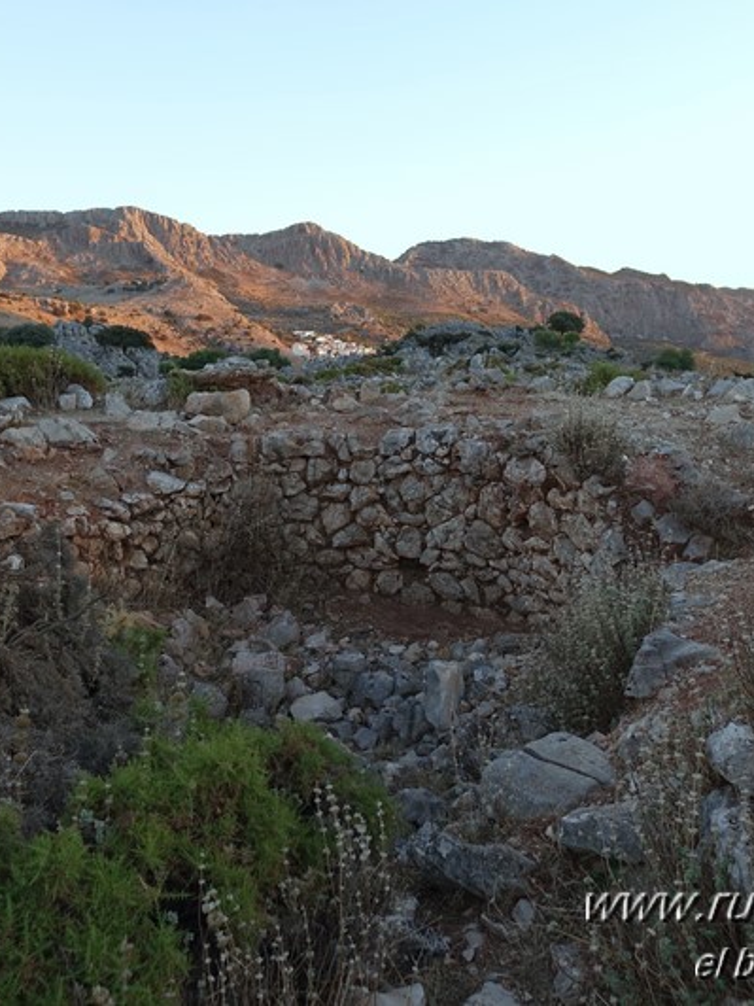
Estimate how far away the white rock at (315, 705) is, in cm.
564.1
